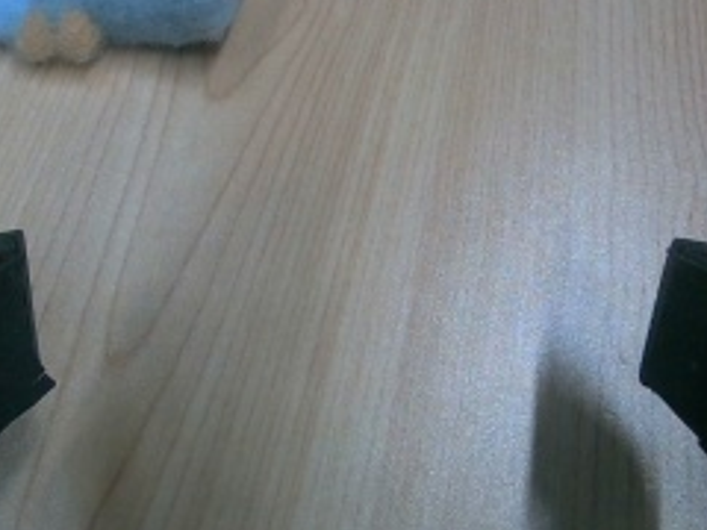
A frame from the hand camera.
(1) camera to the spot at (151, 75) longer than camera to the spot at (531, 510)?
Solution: yes
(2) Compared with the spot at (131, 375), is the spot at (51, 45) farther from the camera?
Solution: yes
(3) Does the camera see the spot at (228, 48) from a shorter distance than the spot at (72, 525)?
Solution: no
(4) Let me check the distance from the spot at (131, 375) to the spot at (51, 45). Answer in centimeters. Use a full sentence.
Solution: The spot at (51, 45) lies at a distance from the spot at (131, 375) of about 7.7 centimetres.
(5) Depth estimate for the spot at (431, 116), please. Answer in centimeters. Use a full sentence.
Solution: The range from the camera to the spot at (431, 116) is 13.5 centimetres.
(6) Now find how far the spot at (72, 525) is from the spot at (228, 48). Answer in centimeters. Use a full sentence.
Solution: The direct distance between the spot at (228, 48) and the spot at (72, 525) works out to 10.0 centimetres.
